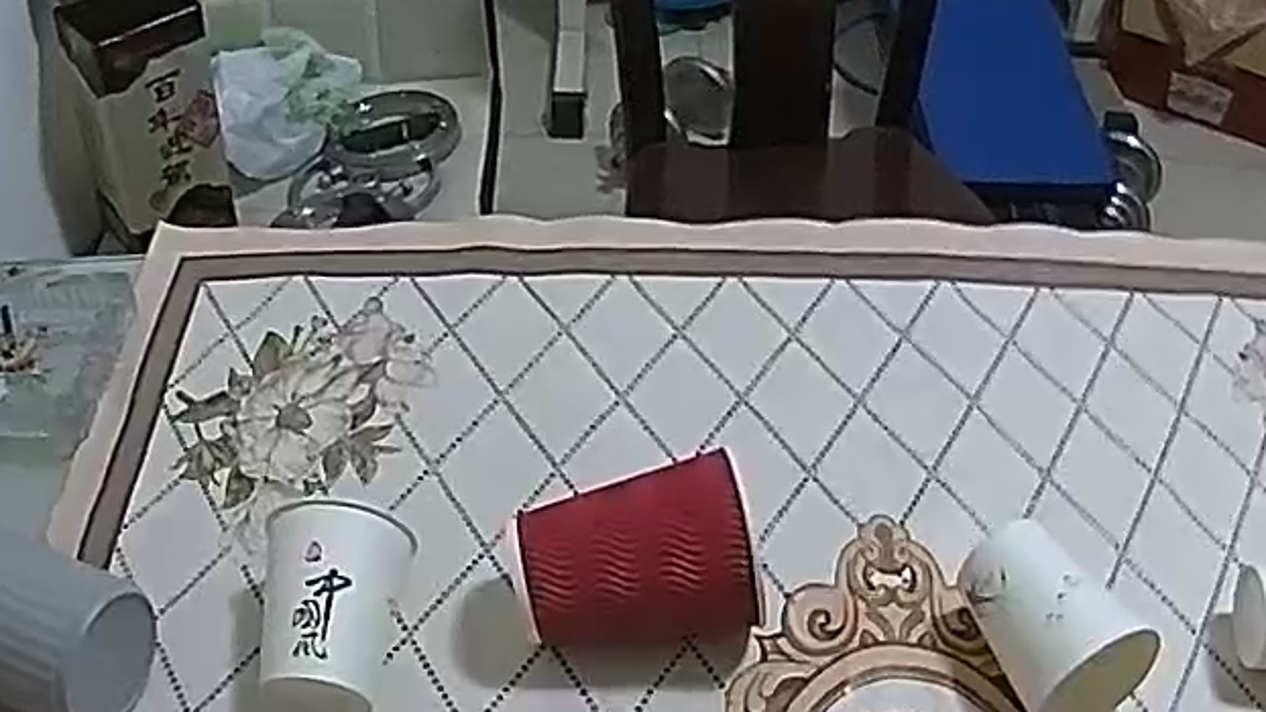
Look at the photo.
**Question:** Swiping on a touchscreen showing this image from the red ribbed cup at (640,550) straight over to the grey mug at (33,641), would the swipe go right or left?
(A) right
(B) left
**Answer:** B

**Question:** Consider two statements: the grey mug at (33,641) is to the right of the red ribbed cup at (640,550), and the grey mug at (33,641) is to the left of the red ribbed cup at (640,550). Which statement fails, the first claim or the second claim?
(A) the first claim
(B) the second claim
**Answer:** A

